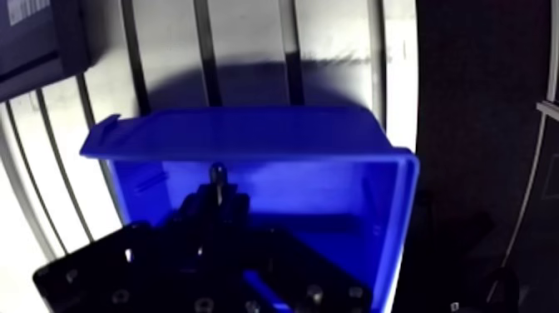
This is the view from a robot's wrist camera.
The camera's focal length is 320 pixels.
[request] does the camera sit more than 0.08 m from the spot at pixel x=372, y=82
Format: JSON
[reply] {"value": true}
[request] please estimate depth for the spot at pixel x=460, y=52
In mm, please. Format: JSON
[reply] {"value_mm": 967}
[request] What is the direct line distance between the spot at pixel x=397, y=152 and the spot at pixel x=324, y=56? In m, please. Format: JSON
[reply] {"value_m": 0.08}
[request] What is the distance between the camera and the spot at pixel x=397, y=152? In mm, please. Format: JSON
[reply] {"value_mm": 122}
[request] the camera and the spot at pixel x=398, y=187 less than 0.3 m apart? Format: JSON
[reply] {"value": true}
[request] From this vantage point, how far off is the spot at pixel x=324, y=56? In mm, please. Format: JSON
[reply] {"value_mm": 174}
